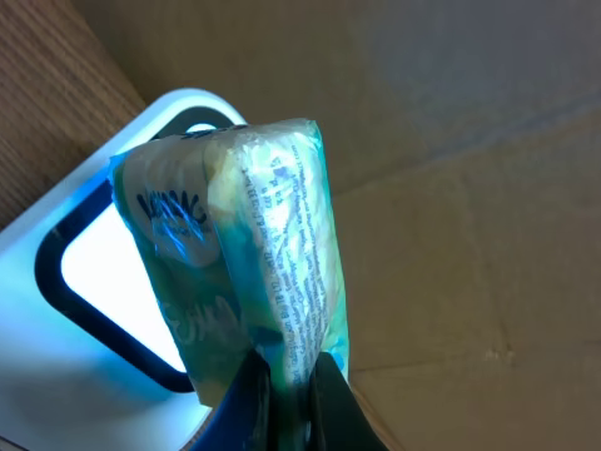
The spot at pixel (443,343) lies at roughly 28.0 cm from the camera.
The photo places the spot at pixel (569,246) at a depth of 20.9 cm.
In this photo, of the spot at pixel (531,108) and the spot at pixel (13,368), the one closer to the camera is the spot at pixel (13,368).
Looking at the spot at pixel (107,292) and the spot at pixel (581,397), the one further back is the spot at pixel (581,397).
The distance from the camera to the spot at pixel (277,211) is 7.7 cm.
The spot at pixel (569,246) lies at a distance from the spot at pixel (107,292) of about 21.7 cm.
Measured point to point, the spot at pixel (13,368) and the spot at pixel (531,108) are 21.7 cm apart.
